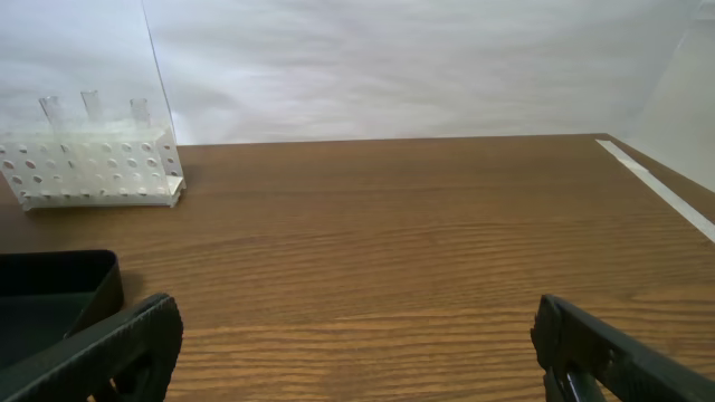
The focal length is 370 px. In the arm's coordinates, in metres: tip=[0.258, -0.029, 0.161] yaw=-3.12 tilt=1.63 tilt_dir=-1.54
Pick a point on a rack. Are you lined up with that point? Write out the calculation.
Rack: pixel (96, 168)
Where the gripper would land if lowered straight down: below the image
Offset right in the image: about -0.320 m
Offset up in the image: about 0.287 m
Image right, in the arm's axes = (cos(yaw), sin(yaw)) = (cos(-3.12), sin(-3.12)) = (-1.000, -0.022)
Image up, in the arm's axes = (-sin(yaw), cos(yaw)) = (0.022, -1.000)
Move = offset right * image right + offset up * image up = -0.320 * (-1.000, -0.022) + 0.287 * (0.022, -1.000) = (0.326, -0.280) m
Goal = tip + move = (0.258, -0.029) + (0.326, -0.280) = (0.584, -0.309) m
Distance to move = sqrt(0.326^2 + (-0.280)^2) = 0.430 m
Lined up (within 0.02 m)? 0.430 >= 0.02, so no
